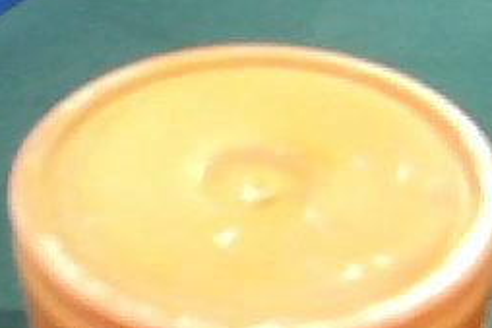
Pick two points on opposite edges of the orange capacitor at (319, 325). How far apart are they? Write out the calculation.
Actual size ≈ 3.8 cm
Endpoints: (30, 325), (485, 325)
Size in pixels = 485 - 30 = 455 px
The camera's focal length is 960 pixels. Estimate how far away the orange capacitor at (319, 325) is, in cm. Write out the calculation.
Distance = focal length · actual size / size in pixels = 960 · 3.8 / 455 = 8.0 cm
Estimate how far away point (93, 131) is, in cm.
8.7
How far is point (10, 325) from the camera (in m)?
0.103
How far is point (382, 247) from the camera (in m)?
0.077
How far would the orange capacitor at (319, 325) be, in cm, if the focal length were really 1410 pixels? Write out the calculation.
Distance = focal length · actual size / size in pixels = 1410 · 3.8 / 455 = 11.8 cm
